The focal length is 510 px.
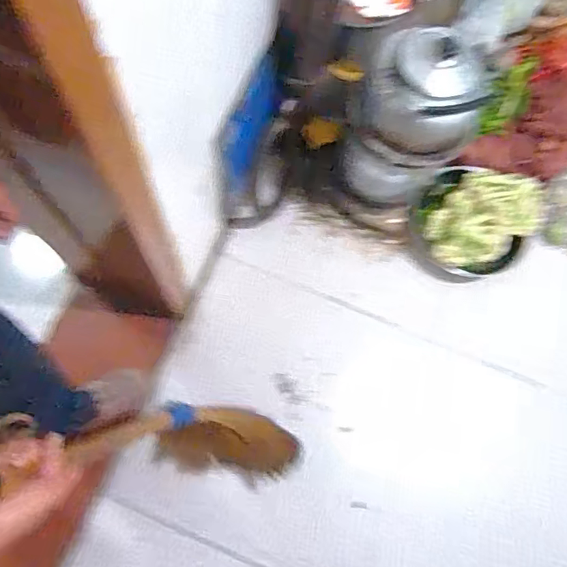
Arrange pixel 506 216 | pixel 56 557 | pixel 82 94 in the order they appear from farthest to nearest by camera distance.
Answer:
pixel 506 216, pixel 56 557, pixel 82 94

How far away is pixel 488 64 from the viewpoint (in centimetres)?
98.4

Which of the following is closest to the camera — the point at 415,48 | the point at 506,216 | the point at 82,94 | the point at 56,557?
the point at 82,94

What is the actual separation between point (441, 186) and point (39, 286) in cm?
111.1

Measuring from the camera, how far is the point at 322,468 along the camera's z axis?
4.098 ft

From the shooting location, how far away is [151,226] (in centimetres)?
76.9

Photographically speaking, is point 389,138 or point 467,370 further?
point 467,370

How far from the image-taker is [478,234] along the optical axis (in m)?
1.31

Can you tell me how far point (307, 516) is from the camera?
4.002 ft

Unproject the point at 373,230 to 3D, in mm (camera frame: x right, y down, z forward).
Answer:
(253, -155, 1419)

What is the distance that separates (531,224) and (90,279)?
45.80 inches

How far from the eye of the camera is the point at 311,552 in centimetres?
120.4

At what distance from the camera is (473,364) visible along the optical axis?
52.76 inches

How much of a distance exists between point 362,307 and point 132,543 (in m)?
0.76

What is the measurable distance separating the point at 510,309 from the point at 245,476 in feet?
2.69

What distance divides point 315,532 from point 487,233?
2.714 feet

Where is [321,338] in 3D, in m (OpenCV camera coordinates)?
(0.101, 0.139, 1.367)

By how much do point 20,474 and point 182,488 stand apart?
805 mm

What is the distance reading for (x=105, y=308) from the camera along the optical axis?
1334 mm

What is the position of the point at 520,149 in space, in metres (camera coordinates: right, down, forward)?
(0.693, -0.393, 1.443)

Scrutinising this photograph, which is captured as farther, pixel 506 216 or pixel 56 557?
pixel 506 216

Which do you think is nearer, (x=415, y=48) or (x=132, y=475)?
(x=415, y=48)

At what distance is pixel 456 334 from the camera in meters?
1.35
